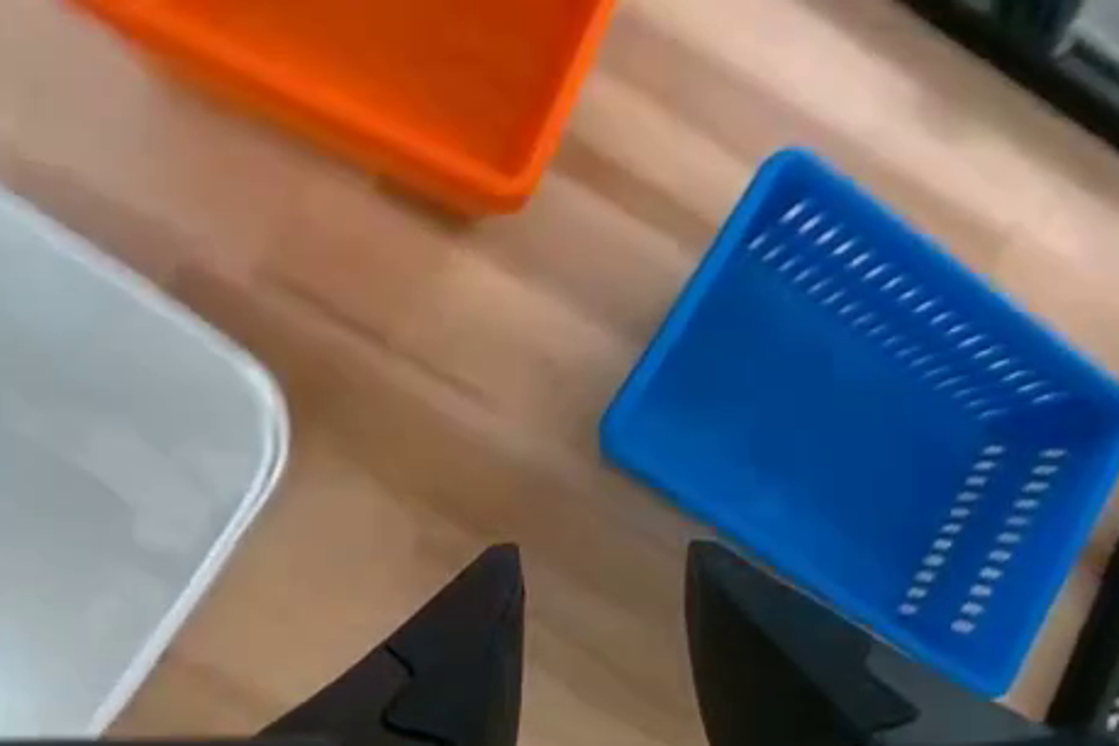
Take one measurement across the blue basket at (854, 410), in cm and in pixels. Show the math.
True size ~ 15.3 cm
Edge pixels: (685, 290), (1080, 550)
Size in pixels = sqrt((1080 - 685)**2 + (550 - 290)**2) = 473 px
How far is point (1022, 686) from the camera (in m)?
0.317
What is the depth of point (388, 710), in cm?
6.1
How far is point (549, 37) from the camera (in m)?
0.297
